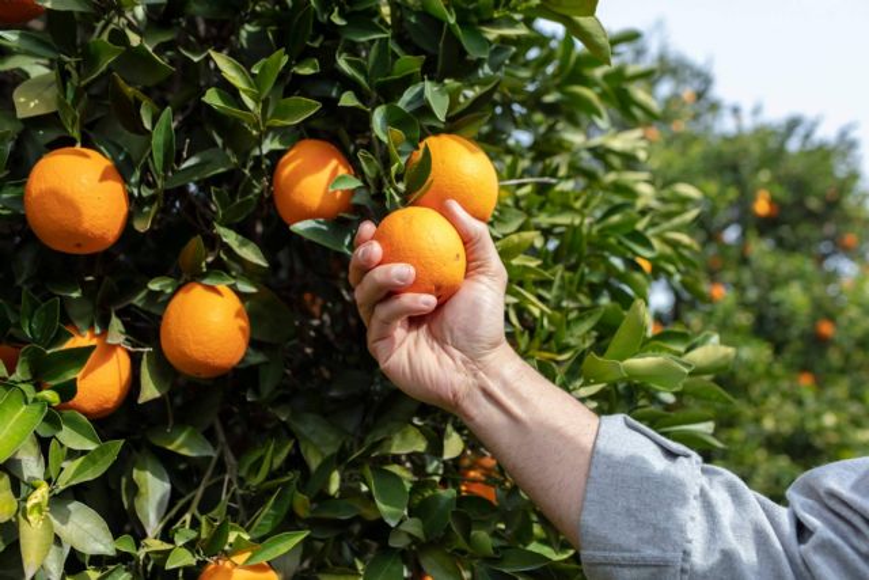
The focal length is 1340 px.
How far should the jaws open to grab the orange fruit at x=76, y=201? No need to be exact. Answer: about 77 mm
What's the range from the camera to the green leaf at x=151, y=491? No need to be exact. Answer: about 1041 mm
